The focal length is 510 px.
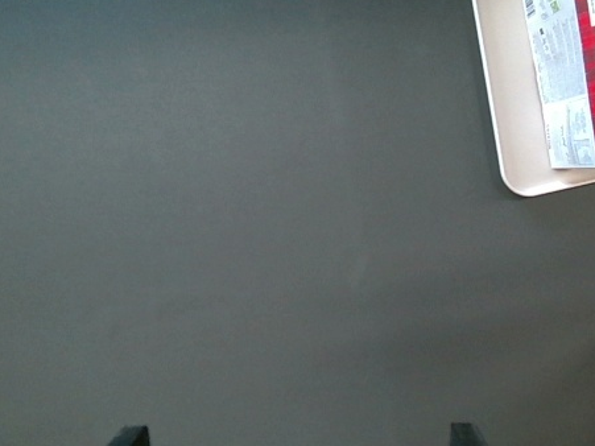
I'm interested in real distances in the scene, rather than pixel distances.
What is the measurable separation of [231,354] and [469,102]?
15.66 inches

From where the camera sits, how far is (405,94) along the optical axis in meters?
0.576

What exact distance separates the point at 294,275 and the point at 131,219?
195 millimetres

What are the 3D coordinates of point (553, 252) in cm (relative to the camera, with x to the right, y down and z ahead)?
(30.2, 3.5, 58.1)

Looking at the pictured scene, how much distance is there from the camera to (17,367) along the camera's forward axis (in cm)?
61.0

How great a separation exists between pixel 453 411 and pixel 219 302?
310mm

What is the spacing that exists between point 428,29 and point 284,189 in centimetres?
23.6

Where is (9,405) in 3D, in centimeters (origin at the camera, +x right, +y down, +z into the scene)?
(-34.1, 21.8, 61.4)

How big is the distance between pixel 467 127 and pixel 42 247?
501 millimetres

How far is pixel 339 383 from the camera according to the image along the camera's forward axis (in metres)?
0.597

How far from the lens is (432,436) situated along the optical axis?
0.596 meters

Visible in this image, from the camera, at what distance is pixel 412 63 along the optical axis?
1.881ft

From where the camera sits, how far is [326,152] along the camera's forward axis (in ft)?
1.912

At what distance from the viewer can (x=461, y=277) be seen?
1.923ft

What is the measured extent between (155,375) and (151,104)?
0.310 meters

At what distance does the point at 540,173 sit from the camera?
57.9cm

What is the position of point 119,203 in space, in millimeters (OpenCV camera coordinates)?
(-199, -20, 593)

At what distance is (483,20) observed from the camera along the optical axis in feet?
1.862
